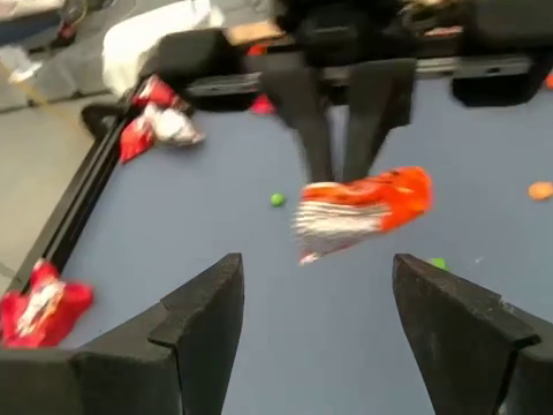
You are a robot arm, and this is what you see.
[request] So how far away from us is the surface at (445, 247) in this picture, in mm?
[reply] 292 mm
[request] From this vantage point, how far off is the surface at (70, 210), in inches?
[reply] 16.6 in
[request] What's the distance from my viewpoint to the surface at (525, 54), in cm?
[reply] 15.3 cm
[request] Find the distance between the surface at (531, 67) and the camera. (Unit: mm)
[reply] 157 mm
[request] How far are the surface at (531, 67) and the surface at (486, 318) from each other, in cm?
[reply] 14.3 cm
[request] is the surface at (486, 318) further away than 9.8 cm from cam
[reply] no
